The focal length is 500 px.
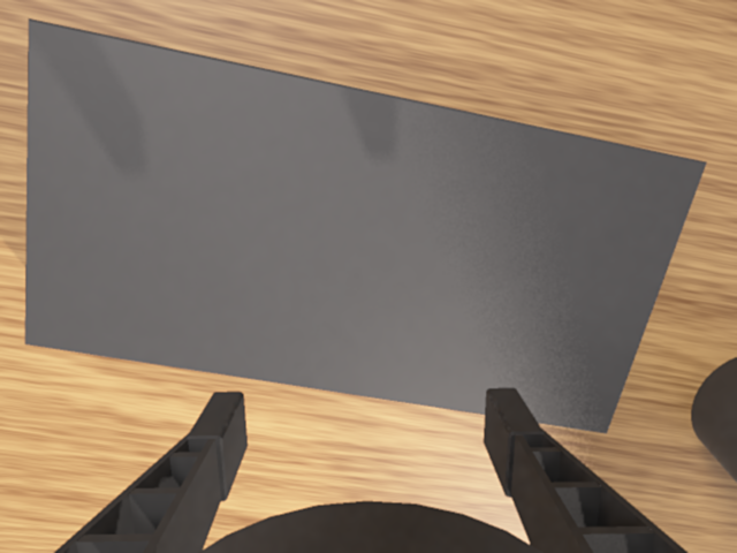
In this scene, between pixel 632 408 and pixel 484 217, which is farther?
pixel 632 408

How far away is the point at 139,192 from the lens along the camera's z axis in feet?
0.54

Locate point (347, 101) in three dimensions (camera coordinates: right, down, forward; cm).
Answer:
(-0.7, -5.5, 15.8)

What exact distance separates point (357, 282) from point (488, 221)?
5.0 cm

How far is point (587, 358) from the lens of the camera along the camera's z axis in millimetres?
187

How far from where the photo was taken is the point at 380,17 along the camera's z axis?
17.8cm

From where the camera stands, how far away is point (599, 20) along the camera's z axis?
181 mm

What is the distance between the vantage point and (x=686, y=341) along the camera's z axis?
0.22 meters

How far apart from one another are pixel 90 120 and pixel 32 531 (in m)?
0.20

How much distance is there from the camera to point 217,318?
17.6cm

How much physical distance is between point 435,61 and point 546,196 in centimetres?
6.4

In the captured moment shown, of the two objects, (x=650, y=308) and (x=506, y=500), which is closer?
(x=650, y=308)

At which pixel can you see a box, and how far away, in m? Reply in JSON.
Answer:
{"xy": [335, 233], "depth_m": 0.169}

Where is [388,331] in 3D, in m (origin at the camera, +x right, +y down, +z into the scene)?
(0.007, 0.020, 0.180)

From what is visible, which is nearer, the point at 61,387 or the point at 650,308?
the point at 650,308

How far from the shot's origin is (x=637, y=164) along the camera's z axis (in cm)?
16.7

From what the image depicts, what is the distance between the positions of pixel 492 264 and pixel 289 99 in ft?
0.29

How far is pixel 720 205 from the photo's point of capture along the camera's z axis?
0.20 metres
